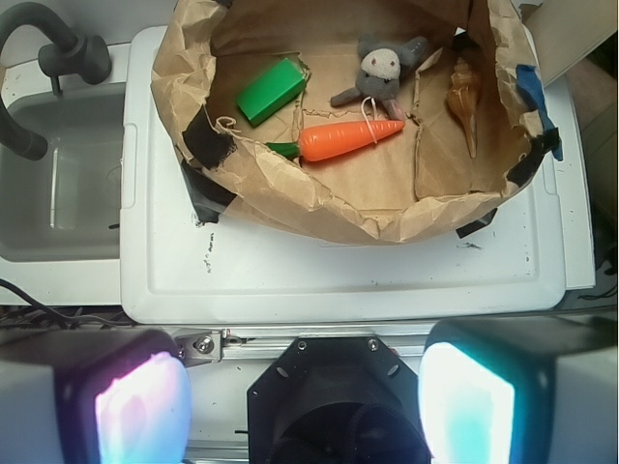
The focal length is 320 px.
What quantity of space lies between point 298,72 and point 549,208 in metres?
0.277

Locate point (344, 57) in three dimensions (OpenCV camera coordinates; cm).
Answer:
(5.1, -18.0, 31.4)

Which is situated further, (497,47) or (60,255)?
(60,255)

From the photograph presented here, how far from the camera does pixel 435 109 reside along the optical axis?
29.9cm

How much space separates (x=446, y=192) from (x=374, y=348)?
152 millimetres

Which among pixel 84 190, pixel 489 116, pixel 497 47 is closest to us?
pixel 497 47

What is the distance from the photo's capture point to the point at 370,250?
0.974 ft

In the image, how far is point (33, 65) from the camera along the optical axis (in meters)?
0.340

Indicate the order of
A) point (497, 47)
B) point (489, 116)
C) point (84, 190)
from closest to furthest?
point (497, 47), point (489, 116), point (84, 190)

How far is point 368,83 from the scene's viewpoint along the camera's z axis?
28.1 centimetres

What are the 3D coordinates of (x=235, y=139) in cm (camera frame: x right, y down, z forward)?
(-3.2, -5.3, 17.4)

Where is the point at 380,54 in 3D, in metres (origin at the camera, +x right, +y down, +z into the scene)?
(0.075, -0.157, 0.269)

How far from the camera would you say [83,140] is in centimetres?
34.4

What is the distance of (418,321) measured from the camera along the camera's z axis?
0.292 m

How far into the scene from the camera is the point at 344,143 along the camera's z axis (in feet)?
0.928

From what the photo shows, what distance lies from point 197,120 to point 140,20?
0.793 feet

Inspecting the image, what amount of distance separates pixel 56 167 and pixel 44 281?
0.432ft

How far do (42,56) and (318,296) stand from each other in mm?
381

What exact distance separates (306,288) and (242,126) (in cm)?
16.8

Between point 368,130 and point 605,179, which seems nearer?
point 368,130

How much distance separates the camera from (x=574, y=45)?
243 mm

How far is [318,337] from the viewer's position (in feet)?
0.932

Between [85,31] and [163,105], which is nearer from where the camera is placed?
[163,105]
